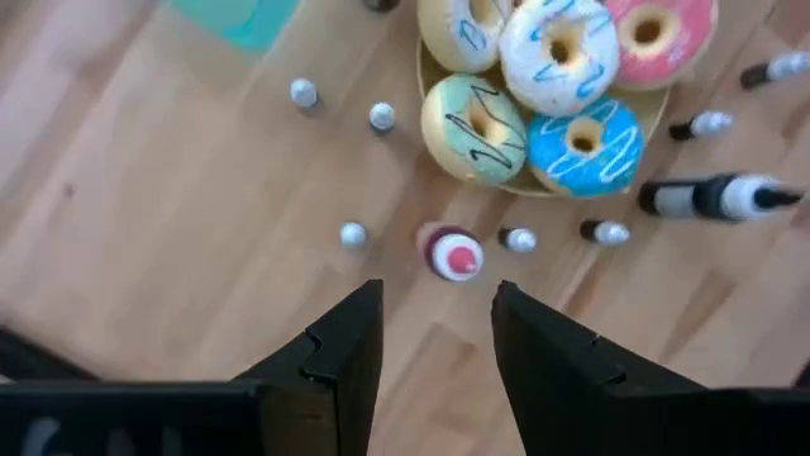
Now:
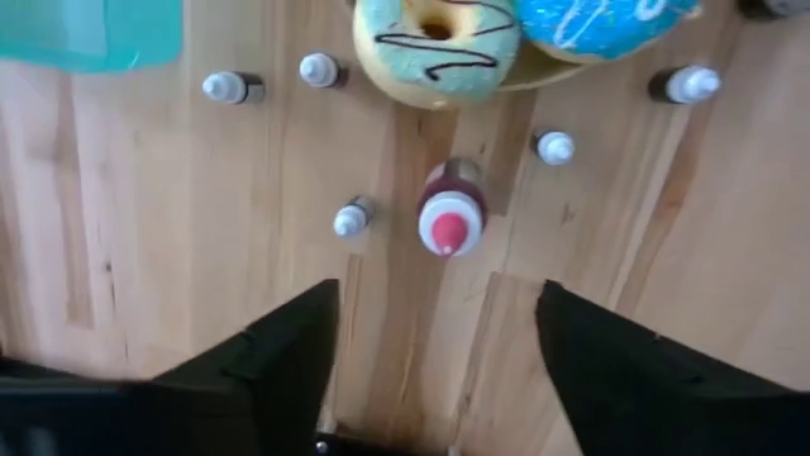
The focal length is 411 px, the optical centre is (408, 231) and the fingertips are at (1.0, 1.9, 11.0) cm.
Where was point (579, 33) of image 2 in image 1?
[563, 172]
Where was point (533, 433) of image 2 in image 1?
out of view
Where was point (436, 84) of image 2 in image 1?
[473, 162]
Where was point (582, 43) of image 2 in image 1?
[563, 179]
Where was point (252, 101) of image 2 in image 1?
[308, 113]
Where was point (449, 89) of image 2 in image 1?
[480, 169]
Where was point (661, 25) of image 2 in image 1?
[608, 189]
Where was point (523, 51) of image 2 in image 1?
[519, 168]
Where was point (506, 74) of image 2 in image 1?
[511, 177]
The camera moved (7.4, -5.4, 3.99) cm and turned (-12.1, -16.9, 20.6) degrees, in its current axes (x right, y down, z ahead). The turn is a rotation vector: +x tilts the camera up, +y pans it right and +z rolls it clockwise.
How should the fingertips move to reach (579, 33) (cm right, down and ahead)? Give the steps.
In image 1: (563, 172)
Lens distortion: small
With the camera's turn undone = (563, 172) rotated by (12.1, 16.9, -20.6) degrees = (682, -30)
Disparity in x = 682 - 579 = 103 px
Pixels from centre = 682 - 408 = 274 px
Depth = (focal length * move right - pixels from centre * move ahead) / disparity = (411 * 7.4 - 274 * 3.99) / 103 = (3041.4 - 1093.26) / 103 = 1948.14 / 103 = 18.9 cm
Right of the camera = (x - centre x) * depth / focal length = (579 - 408) * 18.9 / 411 = 7.9 cm
Down from the camera = (y - centre y) * depth / focal length = (33 - 231) * 18.9 / 411 = -9.1 cm
Offset = (right, down, depth) - fingertips = (7.9, -9.1, 18.9) - (1.0, 1.9, 11.0) = (6.9, -11.0, 7.9) cm
Would the fingertips close on that exact spot? no
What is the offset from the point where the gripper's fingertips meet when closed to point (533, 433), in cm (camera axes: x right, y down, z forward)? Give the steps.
In image 1: out of view, so can't triangulate
Depth by eye ≈ 31.7 cm
Right of the camera ≈ 9.7 cm
Down from the camera ≈ 15.8 cm
Offset = (right, down, depth) - fingertips = (9.7, 15.8, 31.7) - (1.0, 1.9, 11.0) = (8.7, 13.9, 20.7) cm
Would the fingertips close on that exact spot? no
